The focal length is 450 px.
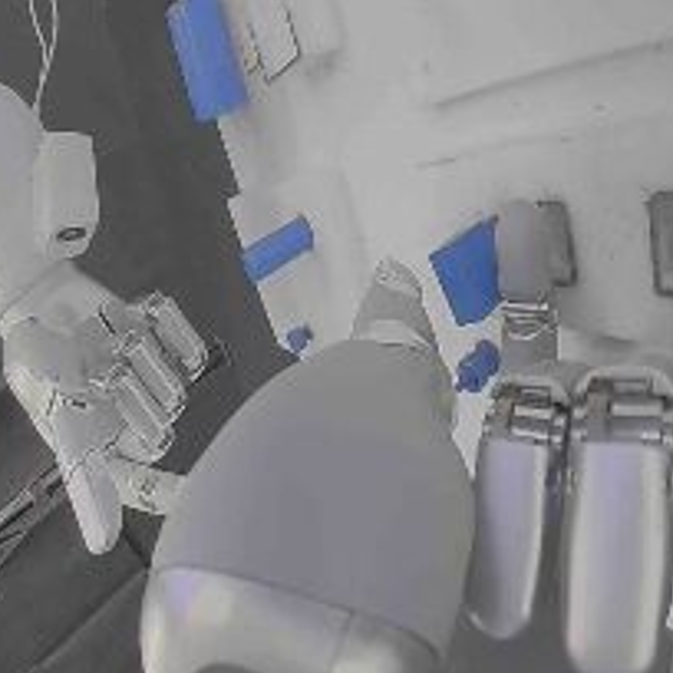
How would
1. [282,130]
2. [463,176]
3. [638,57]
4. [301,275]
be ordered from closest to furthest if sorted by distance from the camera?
[638,57] → [463,176] → [282,130] → [301,275]

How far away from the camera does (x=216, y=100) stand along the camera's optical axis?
0.26m

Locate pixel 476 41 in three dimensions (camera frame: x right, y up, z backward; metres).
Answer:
(0.039, 0.071, -0.118)

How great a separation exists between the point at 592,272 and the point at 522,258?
0.070 ft

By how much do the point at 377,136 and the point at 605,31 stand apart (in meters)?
0.11

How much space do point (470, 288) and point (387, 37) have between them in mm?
84

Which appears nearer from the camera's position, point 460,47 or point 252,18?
point 460,47

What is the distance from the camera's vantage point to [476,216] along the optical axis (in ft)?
0.49

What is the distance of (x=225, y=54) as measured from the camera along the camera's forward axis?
25.8 centimetres

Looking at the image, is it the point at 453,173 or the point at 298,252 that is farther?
the point at 298,252

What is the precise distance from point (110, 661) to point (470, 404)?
121.4 centimetres

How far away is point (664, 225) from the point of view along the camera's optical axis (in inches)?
3.49

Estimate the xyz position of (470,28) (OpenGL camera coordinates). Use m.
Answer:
(0.037, 0.074, -0.118)

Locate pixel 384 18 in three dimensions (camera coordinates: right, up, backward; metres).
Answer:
(0.014, 0.093, -0.148)

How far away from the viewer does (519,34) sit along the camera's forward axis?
0.10 meters

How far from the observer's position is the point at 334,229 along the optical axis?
24.4 cm

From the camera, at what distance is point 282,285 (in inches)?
13.65

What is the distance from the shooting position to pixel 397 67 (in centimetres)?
15.4

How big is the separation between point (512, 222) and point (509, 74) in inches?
1.38

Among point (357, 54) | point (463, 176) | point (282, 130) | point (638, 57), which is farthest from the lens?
point (282, 130)

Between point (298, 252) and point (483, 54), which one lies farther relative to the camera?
point (298, 252)

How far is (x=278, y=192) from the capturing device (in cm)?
27.5
